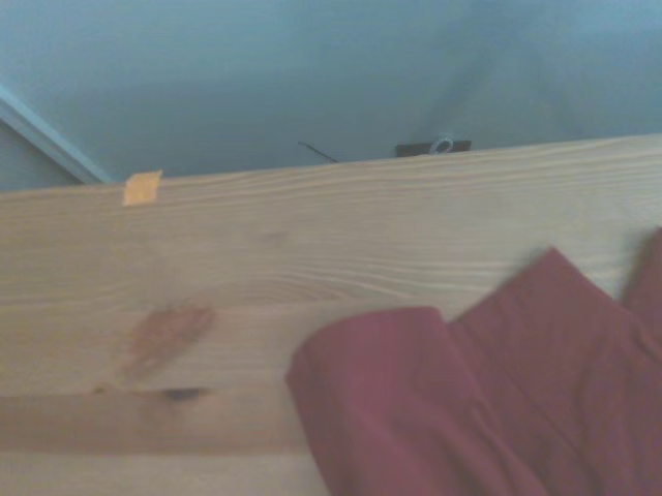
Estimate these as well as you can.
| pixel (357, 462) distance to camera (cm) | 32.2 |
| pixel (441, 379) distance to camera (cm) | 33.4 |
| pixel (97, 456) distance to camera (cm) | 35.5 |
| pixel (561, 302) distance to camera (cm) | 33.9 |
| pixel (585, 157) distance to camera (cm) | 36.4 |
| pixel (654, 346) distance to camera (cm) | 32.7 |
